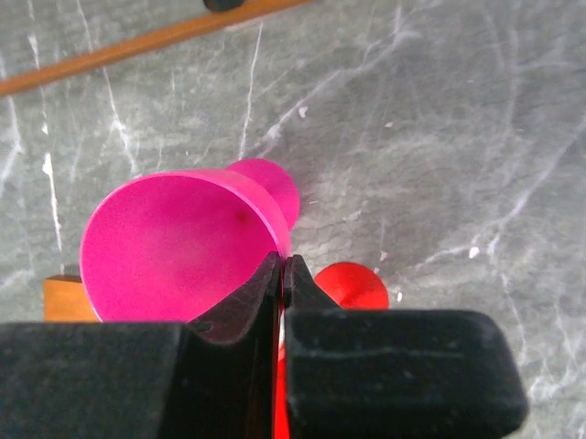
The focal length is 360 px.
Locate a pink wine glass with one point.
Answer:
(174,247)

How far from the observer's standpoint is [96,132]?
0.35 m

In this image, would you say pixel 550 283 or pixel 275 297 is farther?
pixel 550 283

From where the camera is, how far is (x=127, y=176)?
34.7 centimetres

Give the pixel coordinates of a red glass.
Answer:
(352, 285)

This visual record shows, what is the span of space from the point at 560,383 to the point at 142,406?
1.300ft

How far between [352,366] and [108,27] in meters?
0.40

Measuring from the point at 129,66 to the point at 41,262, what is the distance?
219 mm

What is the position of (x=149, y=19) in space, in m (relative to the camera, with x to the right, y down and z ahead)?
(-0.139, -0.182, 0.329)

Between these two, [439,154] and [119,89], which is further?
[119,89]

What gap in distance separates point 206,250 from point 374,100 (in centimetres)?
20.4

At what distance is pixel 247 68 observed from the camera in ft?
1.06

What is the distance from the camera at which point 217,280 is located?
0.19 m

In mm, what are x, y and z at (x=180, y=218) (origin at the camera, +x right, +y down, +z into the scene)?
(-60, 1, 180)

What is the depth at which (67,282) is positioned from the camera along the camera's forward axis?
345mm

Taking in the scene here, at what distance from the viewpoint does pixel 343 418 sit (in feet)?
0.10

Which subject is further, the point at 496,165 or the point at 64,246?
the point at 64,246

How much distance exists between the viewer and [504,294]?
1.026 ft

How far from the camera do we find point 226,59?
1.064 feet
